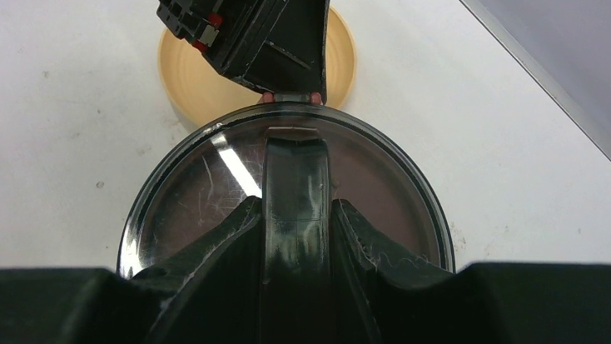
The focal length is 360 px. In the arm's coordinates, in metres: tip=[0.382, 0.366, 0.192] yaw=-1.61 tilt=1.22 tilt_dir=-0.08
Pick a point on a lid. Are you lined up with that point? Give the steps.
Lid: at (204, 178)
Where the gripper would land if it went straight down: (296, 206)
Gap right in the picture ≈ -0.041 m
Gap up in the picture ≈ 0.015 m
Picture right, in the arm's axes = (cos(yaw), sin(yaw)) = (cos(-1.61), sin(-1.61)) = (-0.039, -0.999)
Picture up, in the arm's axes = (-sin(yaw), cos(yaw)) = (0.999, -0.039)
Move = gap right × picture right + gap up × picture up = -0.041 × (-0.039, -0.999) + 0.015 × (0.999, -0.039) = (0.017, 0.040) m
New position = tip + move = (0.382, 0.366) + (0.017, 0.040) = (0.399, 0.406) m
Length of the move = √(0.017² + 0.040²) = 0.043 m
Lined up (within 0.02 m)? 0.043 ≥ 0.02, so no
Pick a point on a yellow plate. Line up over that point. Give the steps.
Yellow plate: at (206, 96)
Where the gripper would land if it went straight down: (296, 206)
Gap right in the picture ≈ -0.077 m
Gap up in the picture ≈ 0.156 m
Picture right, in the arm's axes = (cos(yaw), sin(yaw)) = (cos(-1.61), sin(-1.61)) = (-0.039, -0.999)
Picture up, in the arm's axes = (-sin(yaw), cos(yaw)) = (0.999, -0.039)
Move = gap right × picture right + gap up × picture up = -0.077 × (-0.039, -0.999) + 0.156 × (0.999, -0.039) = (0.159, 0.071) m
New position = tip + move = (0.382, 0.366) + (0.159, 0.071) = (0.541, 0.437) m
Length of the move = √(0.159² + 0.071²) = 0.174 m
Lined up already (within 0.02 m)? 0.174 ≥ 0.02, so no
